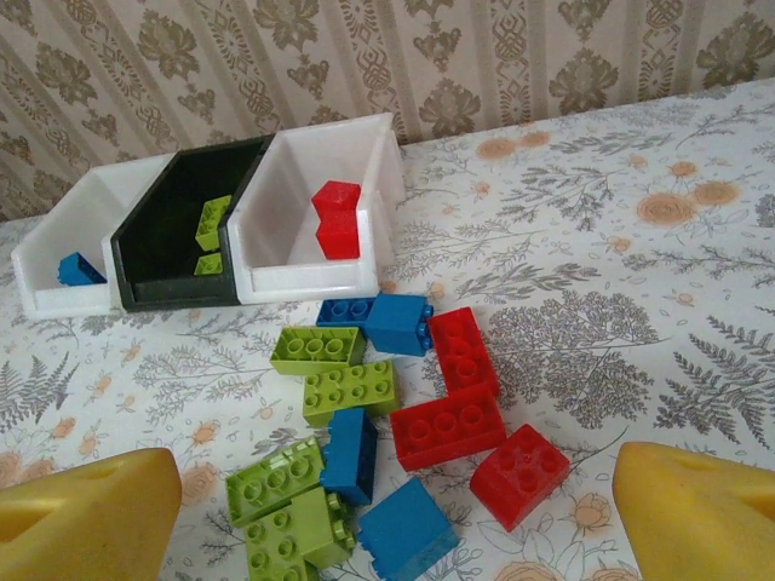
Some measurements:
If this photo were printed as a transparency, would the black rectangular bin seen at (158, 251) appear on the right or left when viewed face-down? Right
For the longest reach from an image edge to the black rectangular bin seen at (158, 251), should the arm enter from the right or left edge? Right
